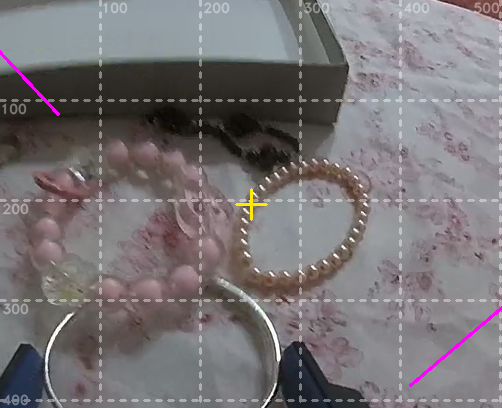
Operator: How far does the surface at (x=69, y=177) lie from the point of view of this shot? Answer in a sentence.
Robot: The distance between the camera and the surface at (x=69, y=177) comes out to 16.4 centimetres.
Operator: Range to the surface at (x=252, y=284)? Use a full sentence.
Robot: The estimated depth of the surface at (x=252, y=284) from the camera is 14.5 centimetres.
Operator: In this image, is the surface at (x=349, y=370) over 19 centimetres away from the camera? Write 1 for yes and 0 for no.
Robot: 0
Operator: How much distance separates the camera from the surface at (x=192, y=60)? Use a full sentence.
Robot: From the look of it, the surface at (x=192, y=60) is 17.9 centimetres from the camera.
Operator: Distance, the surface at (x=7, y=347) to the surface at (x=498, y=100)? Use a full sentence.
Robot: Going straight from the surface at (x=7, y=347) to the surface at (x=498, y=100) covers 32.7 centimetres.
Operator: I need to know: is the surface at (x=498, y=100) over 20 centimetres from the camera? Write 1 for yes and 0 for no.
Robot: 1
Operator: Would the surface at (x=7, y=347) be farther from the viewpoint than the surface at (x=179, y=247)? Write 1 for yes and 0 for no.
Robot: 0
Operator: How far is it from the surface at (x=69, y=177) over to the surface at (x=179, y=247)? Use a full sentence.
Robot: The 3D distance between the surface at (x=69, y=177) and the surface at (x=179, y=247) comes to 5.8 centimetres.
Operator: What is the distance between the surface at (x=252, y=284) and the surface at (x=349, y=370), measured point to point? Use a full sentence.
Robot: The direct distance between the surface at (x=252, y=284) and the surface at (x=349, y=370) works out to 4.6 centimetres.
